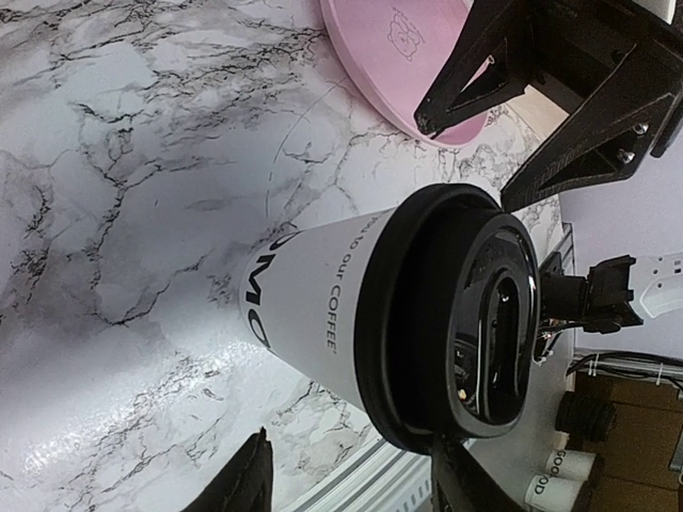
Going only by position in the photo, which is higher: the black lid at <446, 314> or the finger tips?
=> the black lid at <446, 314>
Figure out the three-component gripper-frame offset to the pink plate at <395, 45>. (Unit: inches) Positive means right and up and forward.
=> [1, 5, 9]
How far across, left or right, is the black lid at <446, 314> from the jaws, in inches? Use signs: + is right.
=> 1
